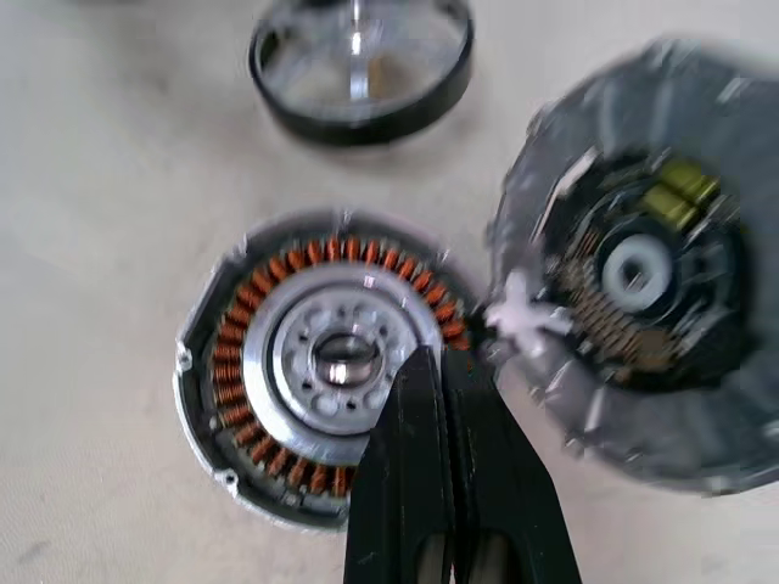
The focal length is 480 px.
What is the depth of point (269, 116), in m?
0.186
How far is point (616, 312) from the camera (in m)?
0.112
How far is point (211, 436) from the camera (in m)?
0.128
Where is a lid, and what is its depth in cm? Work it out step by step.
Pixel: (634, 225)
Edge pixels: (632, 59), (632, 476)
Apparent size = 476 - 59 = 417 px
True size ≈ 8.9 cm
Distance = focal length × true size / apparent size = 480 × 8.9 / 417 = 10.2 cm
